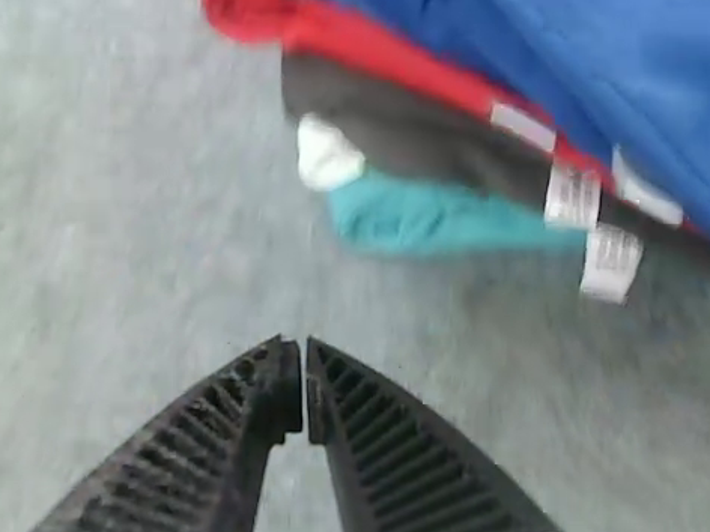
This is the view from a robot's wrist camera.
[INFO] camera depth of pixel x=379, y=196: 0.190 meters.
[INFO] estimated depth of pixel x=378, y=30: 0.150 meters.
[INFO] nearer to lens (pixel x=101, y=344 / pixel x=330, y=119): Pixel x=330, y=119.
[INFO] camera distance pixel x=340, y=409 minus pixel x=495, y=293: -0.097 meters.
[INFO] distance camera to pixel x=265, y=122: 0.215 meters.
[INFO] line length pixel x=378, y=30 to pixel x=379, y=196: 0.051 meters.
